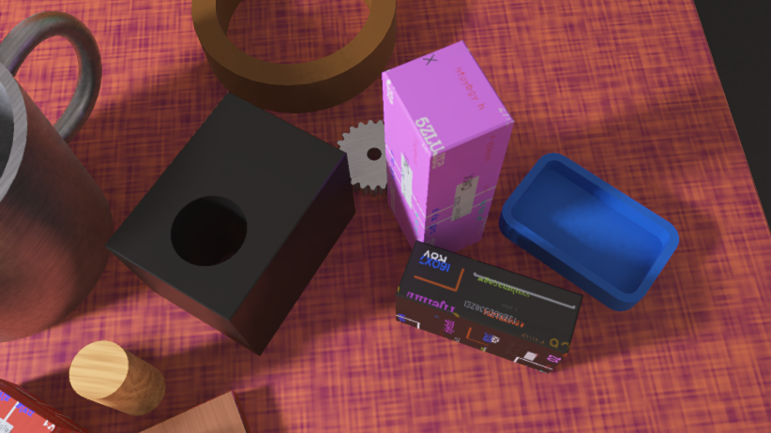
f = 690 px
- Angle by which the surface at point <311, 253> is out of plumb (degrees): 0 degrees
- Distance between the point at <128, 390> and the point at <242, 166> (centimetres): 9.3 cm
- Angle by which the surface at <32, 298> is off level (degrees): 87 degrees
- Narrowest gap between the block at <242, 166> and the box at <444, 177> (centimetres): 1.5 cm
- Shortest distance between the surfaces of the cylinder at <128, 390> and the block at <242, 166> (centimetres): 2.6 cm
